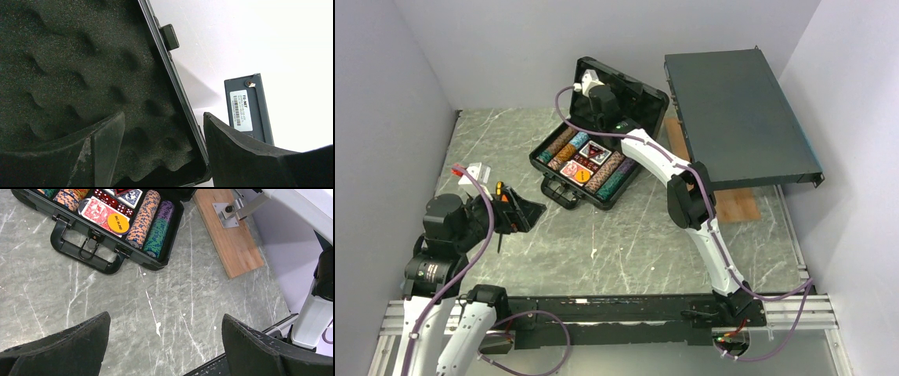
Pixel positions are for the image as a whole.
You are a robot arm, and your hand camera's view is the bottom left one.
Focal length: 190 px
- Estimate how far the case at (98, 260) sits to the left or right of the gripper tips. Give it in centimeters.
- Left 14.7 centimeters.
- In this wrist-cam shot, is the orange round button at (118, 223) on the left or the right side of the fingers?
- Left.
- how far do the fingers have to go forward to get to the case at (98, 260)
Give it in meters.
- Approximately 0.209 meters.
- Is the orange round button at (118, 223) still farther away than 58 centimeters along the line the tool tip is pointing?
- No.
